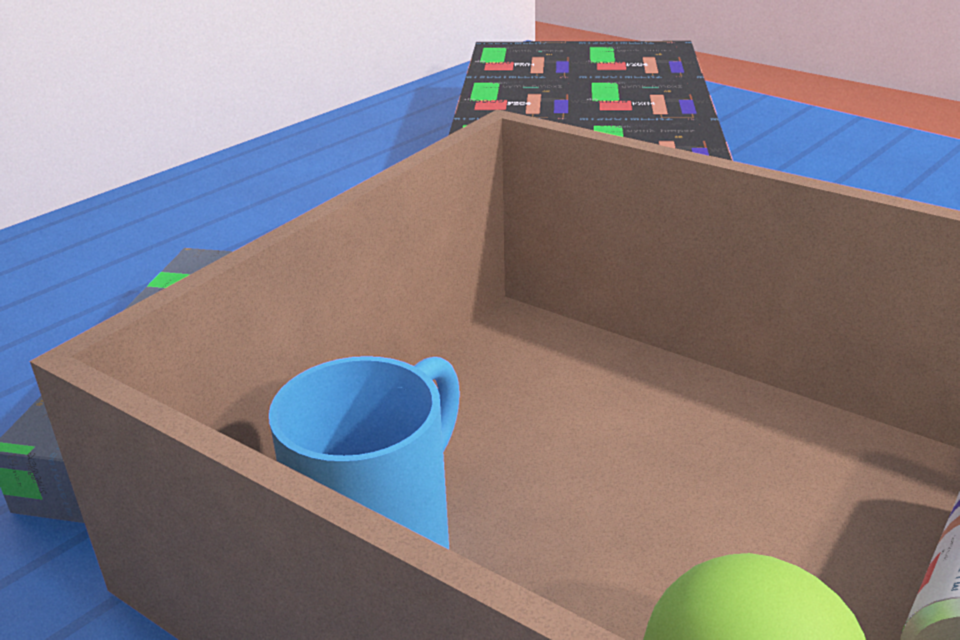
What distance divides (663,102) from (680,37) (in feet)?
8.62

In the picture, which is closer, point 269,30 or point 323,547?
point 323,547

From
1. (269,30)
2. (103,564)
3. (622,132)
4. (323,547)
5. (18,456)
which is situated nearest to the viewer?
(323,547)

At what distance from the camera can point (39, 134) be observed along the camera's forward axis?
70.6cm

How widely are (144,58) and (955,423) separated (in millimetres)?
620

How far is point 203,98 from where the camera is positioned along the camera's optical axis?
2.615ft

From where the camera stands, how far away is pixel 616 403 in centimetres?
50.7

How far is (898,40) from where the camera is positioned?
9.037 feet

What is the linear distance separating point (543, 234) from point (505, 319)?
57 millimetres

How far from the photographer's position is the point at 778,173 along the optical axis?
0.47 m

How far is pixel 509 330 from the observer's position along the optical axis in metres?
0.57

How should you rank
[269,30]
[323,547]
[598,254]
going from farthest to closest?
[269,30] > [598,254] > [323,547]

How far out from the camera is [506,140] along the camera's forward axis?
545mm

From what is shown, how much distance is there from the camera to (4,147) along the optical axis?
2.266 feet

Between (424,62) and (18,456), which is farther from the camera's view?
(424,62)

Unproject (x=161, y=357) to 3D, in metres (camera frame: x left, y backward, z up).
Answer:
(0.128, -0.385, -0.015)

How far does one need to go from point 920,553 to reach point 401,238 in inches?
11.11

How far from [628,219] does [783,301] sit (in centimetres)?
9.2

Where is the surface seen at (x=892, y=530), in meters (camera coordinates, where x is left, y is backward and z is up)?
(-0.182, -0.425, -0.093)

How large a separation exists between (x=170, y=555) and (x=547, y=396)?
0.736 feet

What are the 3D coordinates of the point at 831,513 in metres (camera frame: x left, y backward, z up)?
(-0.159, -0.434, -0.087)

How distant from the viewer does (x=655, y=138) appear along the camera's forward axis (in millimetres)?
675

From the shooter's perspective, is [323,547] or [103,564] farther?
[103,564]
